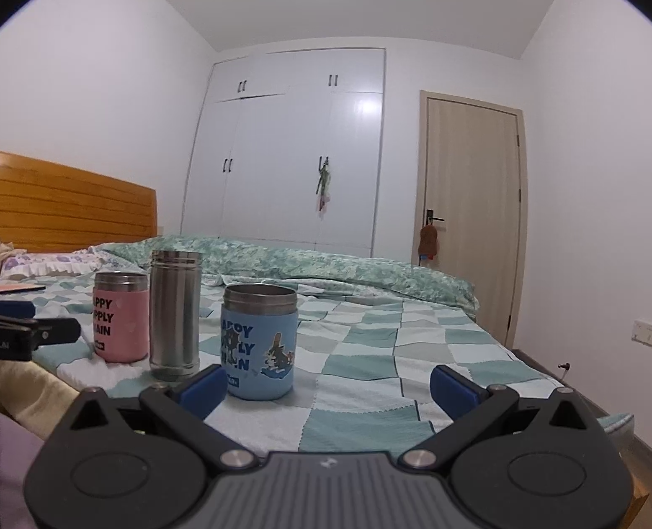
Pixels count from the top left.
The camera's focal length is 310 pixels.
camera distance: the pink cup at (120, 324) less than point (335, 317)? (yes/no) yes
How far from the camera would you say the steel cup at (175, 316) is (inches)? 12.4 inches
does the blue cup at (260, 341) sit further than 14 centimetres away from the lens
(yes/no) yes
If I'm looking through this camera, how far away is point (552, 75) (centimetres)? 156.1 centimetres
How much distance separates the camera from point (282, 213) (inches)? 99.7 inches
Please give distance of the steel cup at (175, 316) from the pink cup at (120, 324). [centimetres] 9.5 centimetres
